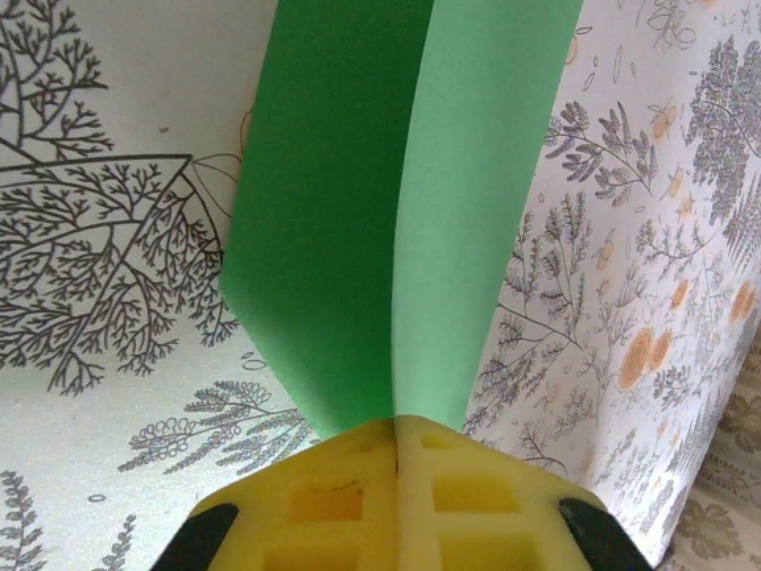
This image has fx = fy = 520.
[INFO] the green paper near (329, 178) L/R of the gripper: left
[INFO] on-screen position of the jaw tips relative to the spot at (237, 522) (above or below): above
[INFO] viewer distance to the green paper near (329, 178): 9 cm
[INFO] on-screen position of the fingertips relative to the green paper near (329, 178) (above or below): below
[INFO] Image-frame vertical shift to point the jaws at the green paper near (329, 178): up
